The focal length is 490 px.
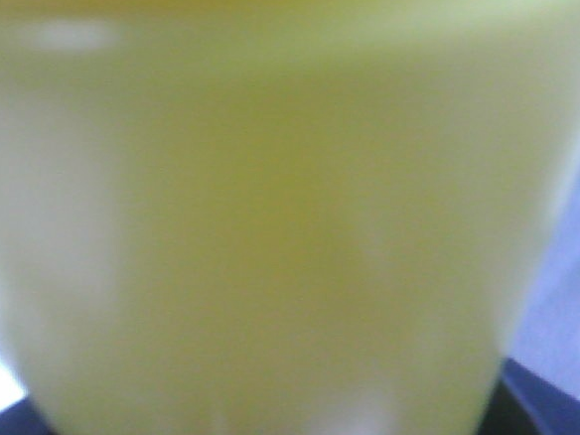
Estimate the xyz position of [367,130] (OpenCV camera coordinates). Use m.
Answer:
(0.010, -0.011, 0.064)

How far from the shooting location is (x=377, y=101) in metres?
0.065

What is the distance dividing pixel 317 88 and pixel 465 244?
35 millimetres

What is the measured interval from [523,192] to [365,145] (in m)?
0.053

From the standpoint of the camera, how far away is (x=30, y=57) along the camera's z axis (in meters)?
0.064

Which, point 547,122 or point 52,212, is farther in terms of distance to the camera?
point 547,122

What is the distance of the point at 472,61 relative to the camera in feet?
0.241

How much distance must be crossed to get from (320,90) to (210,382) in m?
0.051

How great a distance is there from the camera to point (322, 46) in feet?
0.214

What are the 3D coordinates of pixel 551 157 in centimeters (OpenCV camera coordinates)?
(5.6, -1.3, 10.8)

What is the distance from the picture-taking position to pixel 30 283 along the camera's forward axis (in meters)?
0.064

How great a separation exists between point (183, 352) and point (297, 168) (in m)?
0.026

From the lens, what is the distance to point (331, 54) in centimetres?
6.5

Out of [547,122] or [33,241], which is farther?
[547,122]

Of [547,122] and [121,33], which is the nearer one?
[121,33]

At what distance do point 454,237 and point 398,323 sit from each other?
0.017m

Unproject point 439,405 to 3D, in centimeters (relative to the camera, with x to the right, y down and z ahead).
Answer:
(2.3, 2.8, 7.6)

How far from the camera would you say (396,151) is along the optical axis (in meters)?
0.065

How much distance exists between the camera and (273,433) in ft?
0.214

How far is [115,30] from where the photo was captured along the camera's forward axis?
0.209ft

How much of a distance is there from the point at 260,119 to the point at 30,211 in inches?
1.24
